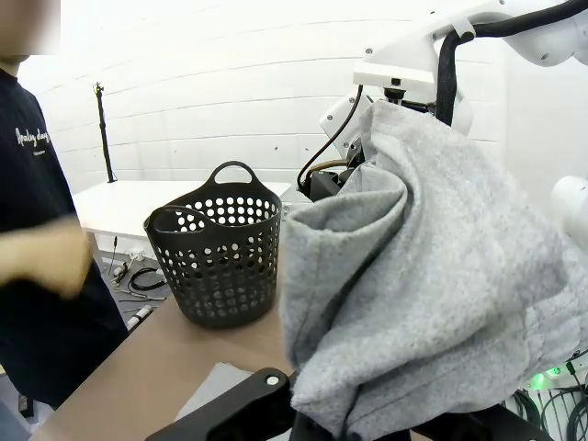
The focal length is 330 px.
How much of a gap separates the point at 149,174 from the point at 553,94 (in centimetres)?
240.8

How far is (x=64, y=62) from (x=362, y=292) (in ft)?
9.271

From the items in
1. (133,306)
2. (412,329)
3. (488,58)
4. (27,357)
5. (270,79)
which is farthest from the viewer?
(133,306)

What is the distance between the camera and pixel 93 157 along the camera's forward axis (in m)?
2.147

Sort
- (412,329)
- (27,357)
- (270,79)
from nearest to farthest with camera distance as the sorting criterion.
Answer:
(412,329)
(27,357)
(270,79)

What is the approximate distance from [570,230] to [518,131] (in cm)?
115.6

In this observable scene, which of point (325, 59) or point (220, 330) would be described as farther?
point (325, 59)

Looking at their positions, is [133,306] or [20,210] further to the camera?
[133,306]

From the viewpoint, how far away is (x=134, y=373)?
45.7cm

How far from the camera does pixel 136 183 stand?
5.170 ft

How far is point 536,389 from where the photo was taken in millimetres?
492

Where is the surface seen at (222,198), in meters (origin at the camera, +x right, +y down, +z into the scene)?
(-0.154, -0.057, 0.710)

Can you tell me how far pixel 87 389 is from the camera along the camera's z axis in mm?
415

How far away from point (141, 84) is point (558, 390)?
2358 millimetres

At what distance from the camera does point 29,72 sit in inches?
79.25

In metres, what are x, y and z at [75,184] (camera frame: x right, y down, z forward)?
(-1.799, -0.336, 2.325)

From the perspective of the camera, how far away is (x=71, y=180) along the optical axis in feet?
7.635

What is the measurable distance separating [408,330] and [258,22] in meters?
1.801

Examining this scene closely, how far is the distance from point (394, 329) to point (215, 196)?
67.0 cm

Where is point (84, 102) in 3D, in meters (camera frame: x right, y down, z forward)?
(-1.526, -0.896, 1.982)

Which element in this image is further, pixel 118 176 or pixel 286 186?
pixel 118 176

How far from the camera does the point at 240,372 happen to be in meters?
0.470

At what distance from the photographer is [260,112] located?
5.480ft
